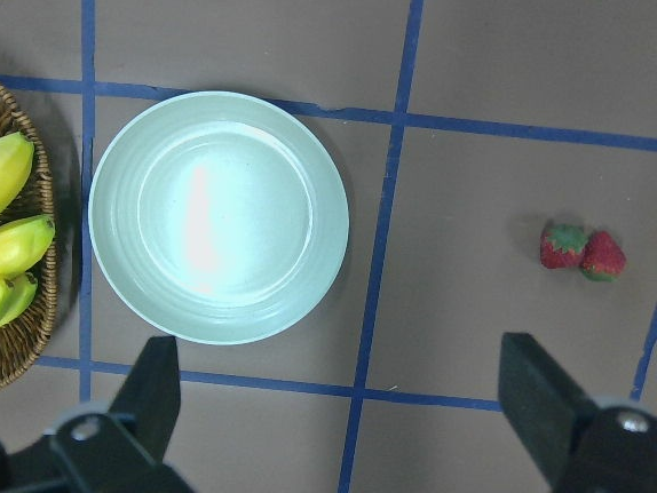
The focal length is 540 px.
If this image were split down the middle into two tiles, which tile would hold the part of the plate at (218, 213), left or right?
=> Left.
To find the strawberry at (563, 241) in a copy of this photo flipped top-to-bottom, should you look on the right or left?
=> Right.
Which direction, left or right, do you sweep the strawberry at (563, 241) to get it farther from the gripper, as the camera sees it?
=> Right.
